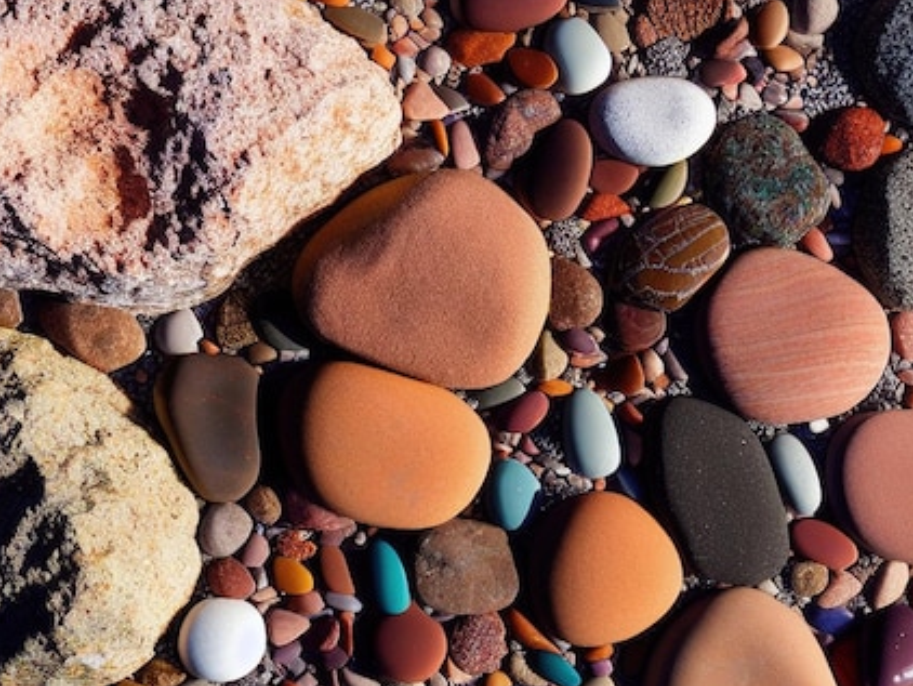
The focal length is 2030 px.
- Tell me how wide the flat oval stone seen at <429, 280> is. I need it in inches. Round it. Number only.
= 2
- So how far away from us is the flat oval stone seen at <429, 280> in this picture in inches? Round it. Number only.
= 18
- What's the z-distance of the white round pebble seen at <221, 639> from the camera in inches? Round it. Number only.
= 19
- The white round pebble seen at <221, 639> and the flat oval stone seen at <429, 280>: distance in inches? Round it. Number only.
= 4
